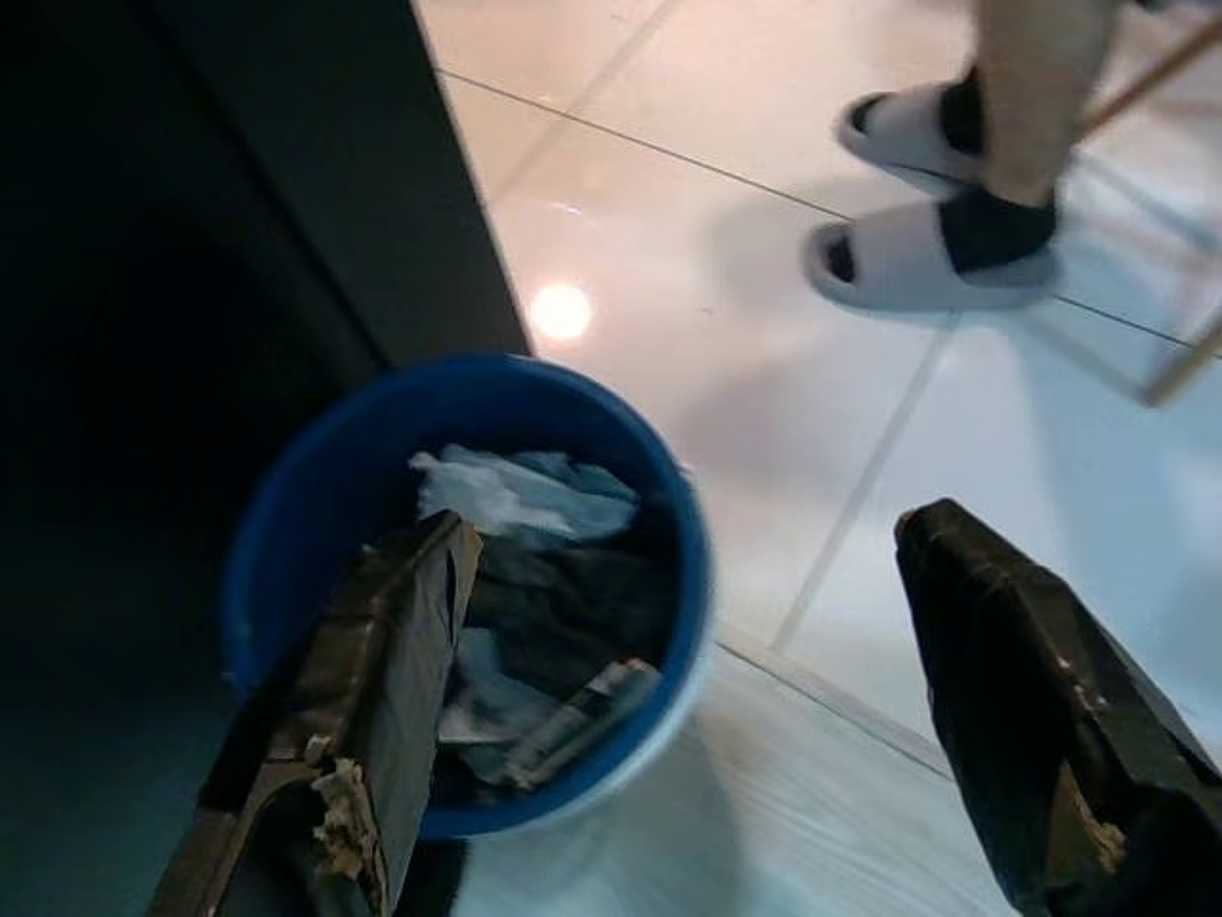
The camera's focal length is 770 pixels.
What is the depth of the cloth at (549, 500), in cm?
55.0
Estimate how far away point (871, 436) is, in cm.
75.2
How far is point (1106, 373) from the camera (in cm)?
74.9
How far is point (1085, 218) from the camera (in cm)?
82.8
